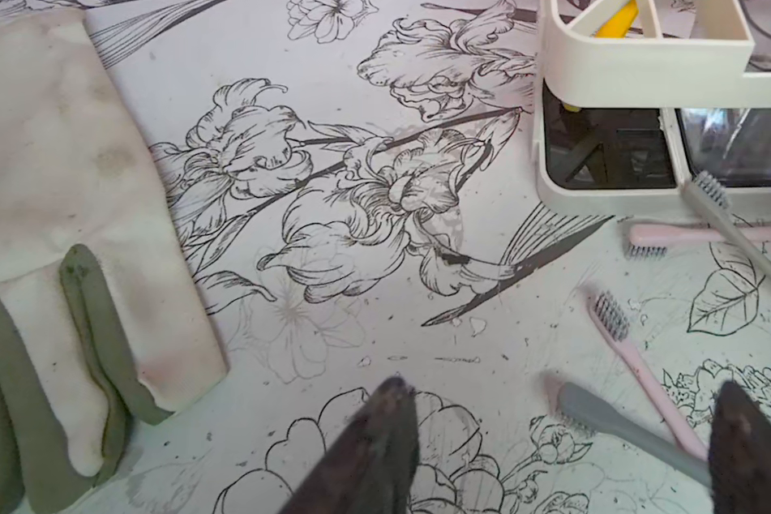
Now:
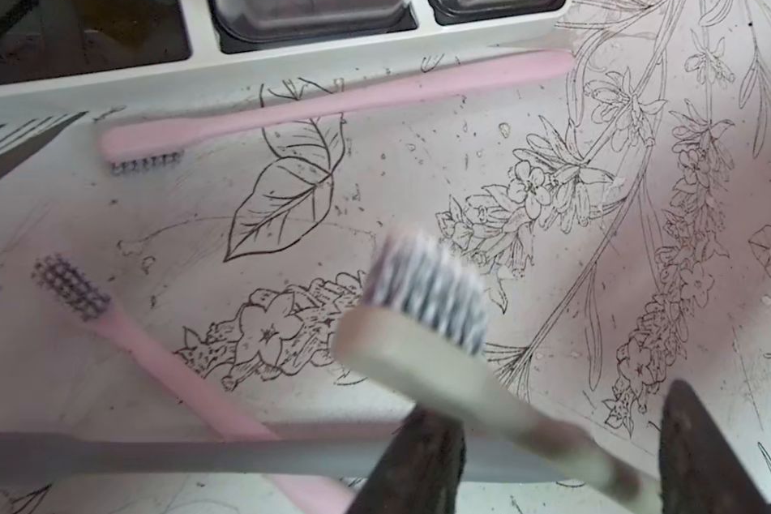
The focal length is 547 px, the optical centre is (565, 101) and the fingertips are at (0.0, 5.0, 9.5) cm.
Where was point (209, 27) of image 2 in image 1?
[686, 170]
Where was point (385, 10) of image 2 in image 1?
out of view
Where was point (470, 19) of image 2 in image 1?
out of view
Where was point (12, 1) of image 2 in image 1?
[591, 148]
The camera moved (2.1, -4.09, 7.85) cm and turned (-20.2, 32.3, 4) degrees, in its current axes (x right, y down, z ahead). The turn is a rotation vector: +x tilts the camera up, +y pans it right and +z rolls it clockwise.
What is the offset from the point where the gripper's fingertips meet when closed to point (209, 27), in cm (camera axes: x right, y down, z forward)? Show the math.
Match in image 1: (686, 170)
Lens distortion: small
Without the rotation = (686, 170) rotated by (20.2, -32.3, -4) degrees = (361, -29)
Disparity in x = 361 − 209 = 152 px
Pixels from centre = 361 − 565 = -204 px
Depth = (focal length × move right − pixels from centre × move ahead) ÷ disparity = (547 × 2.1 − (-204) × 7.85) ÷ 152 = (1148.7 − (-1601.4)) ÷ 152 = 2750.1 ÷ 152 = 18.1 cm
Right of the camera = (x − centre x) × depth ÷ focal length = (209 − 565) × 18.1 ÷ 547 = -11.8 cm
Down from the camera = (y − centre y) × depth ÷ focal length = (27 − 101) × 18.1 ÷ 547 = -2.4 cm
From the fingertips = (right, down, depth) − fingertips = (-11.8, -2.4, 18.1) − (0.0, 5.0, 9.5) = (-11.8, -7.4, 8.6) cm
Between the fingers? no
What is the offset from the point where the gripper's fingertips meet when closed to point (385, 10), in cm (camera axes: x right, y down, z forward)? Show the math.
Match in image 1: out of view, so can't triangulate
Depth by eye ≈ 21.0 cm
Right of the camera ≈ -6.9 cm
Down from the camera ≈ -3.3 cm
From the fingertips = (right, down, depth) − fingertips = (-6.9, -3.3, 21.0) − (0.0, 5.0, 9.5) = (-6.9, -8.3, 11.5) cm
Between the fingers? no
